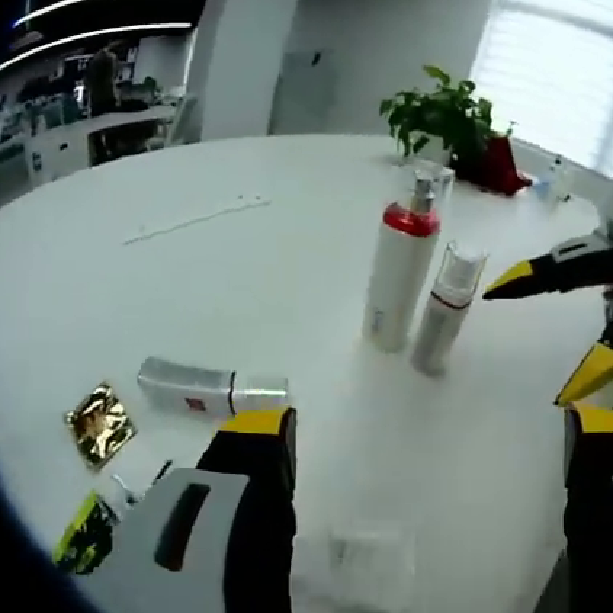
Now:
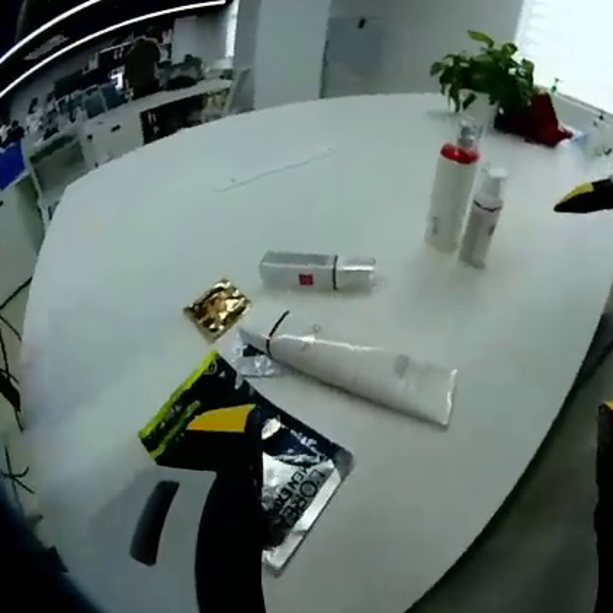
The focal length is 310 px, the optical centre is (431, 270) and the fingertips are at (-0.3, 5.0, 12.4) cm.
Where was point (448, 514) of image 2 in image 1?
out of view
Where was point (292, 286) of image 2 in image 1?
[181, 410]
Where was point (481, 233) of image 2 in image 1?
[442, 334]
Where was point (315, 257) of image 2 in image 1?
[207, 374]
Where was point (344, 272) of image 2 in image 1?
[246, 397]
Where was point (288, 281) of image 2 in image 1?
[175, 403]
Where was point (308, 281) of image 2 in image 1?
[199, 406]
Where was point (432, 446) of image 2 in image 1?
out of view
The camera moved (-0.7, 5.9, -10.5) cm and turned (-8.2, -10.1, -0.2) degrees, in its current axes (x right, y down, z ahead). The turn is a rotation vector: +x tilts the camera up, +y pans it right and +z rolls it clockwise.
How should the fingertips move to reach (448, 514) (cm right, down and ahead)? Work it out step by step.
In image 1: out of view, so can't triangulate
Depth by eye ≈ 16.6 cm
Right of the camera ≈ 1.2 cm
Down from the camera ≈ 17.1 cm
Offset = (right, down, depth) - fingertips = (1.2, 17.1, 16.6) - (-0.3, 5.0, 12.4) = (1.5, 12.1, 4.2) cm
If I closed now, would that point be between the fingertips? no
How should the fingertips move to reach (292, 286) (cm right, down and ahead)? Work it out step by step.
In image 1: (181, 410)
Lens distortion: too large to triangulate
Depth by eye ≈ 30.2 cm
Right of the camera ≈ -14.5 cm
Down from the camera ≈ 1.7 cm
Offset = (right, down, depth) - fingertips = (-14.5, 1.7, 30.2) - (-0.3, 5.0, 12.4) = (-14.2, -3.3, 17.8) cm
If I closed now, would that point be between the fingertips? no
